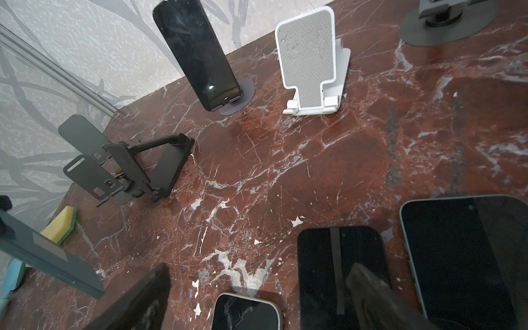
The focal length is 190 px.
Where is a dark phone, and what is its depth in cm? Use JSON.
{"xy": [180, 17], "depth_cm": 25.5}
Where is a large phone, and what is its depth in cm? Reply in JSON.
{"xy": [241, 313], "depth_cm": 17.4}
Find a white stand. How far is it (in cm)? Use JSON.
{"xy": [332, 88], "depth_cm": 24.3}
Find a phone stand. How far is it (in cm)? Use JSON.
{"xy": [314, 57], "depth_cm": 20.8}
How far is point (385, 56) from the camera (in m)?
0.241
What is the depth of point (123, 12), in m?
0.457
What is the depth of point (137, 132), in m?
0.509
